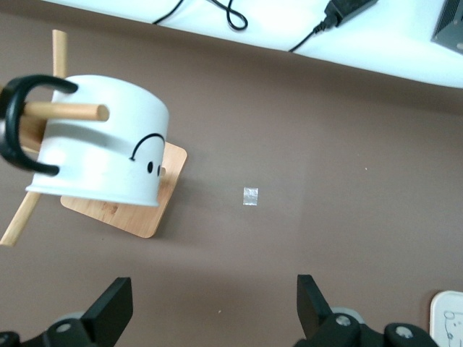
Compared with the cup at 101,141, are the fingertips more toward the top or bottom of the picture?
The fingertips are closer to the bottom edge than the cup at 101,141.
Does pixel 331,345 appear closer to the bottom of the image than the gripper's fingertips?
Yes.
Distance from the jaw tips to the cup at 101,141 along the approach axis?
The cup at 101,141 is 3.4 centimeters ahead.
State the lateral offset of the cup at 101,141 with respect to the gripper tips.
8.0 centimeters left, more or less.
